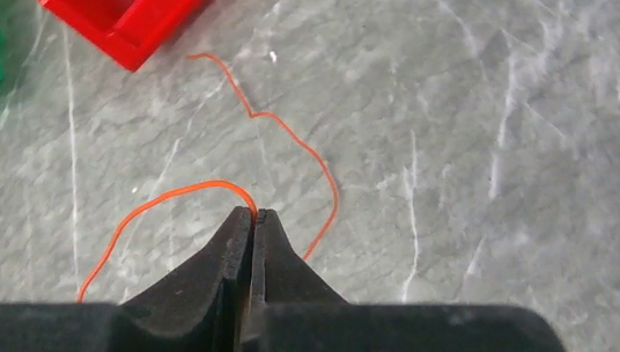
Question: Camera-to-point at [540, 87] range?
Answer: 0.286 m

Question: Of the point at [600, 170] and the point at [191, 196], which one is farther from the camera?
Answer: the point at [191, 196]

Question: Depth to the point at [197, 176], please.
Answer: 0.326 m

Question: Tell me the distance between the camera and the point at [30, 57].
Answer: 0.361 m

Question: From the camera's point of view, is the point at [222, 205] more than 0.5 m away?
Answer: no

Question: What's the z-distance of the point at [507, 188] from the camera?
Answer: 0.287 m

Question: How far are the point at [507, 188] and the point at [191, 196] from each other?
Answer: 0.191 m

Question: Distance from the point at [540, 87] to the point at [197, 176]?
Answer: 0.212 m

